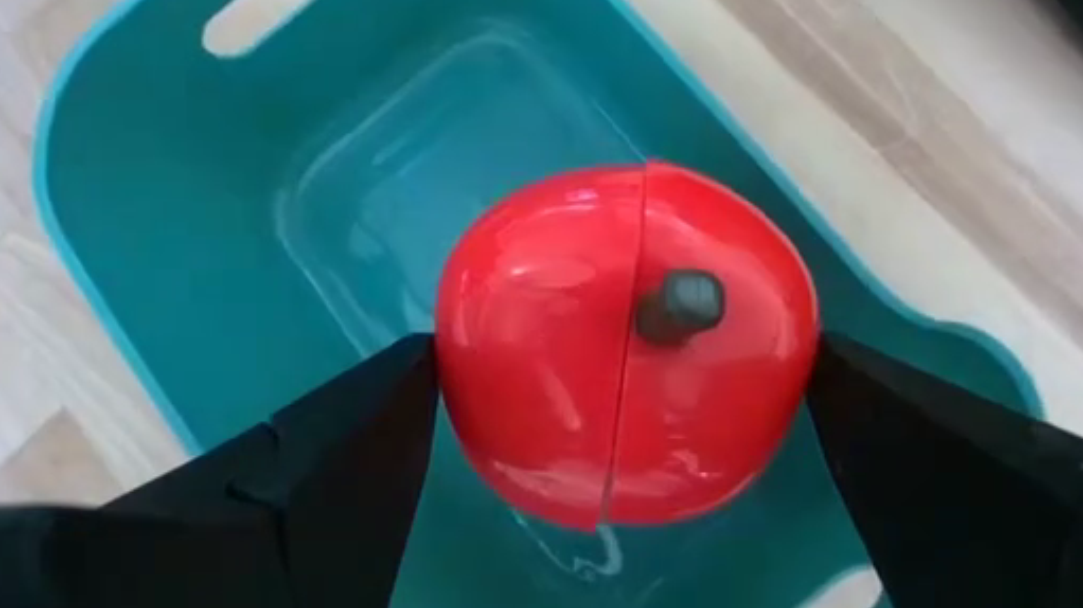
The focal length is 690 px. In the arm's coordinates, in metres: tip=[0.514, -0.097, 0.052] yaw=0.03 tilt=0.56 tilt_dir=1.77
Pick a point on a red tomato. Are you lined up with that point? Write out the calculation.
Red tomato: at (626, 371)
Where the gripper would land: (630, 369)
Offset right in the picture ~ 0.000 m
Offset up in the picture ~ -0.001 m
Picture right, in the arm's axes = (cos(yaw), sin(yaw)) = (cos(0.03), sin(0.03)) = (1.000, 0.030)
Picture up, in the arm's axes = (-sin(yaw), cos(yaw)) = (-0.030, 1.000)
Move = offset right * picture right + offset up * picture up = 0.000 * (1.000, 0.030) + (-0.001) * (-0.030, 1.000) = (0.000, -0.001) m
Target = tip + move = (0.514, -0.097) + (0.000, -0.001) = (0.514, -0.098) m
Distance to move = sqrt(0.000**2 + (-0.001)**2) = 0.001 m
Lined up (within 0.02 m)? 0.001 < 0.02, so yes
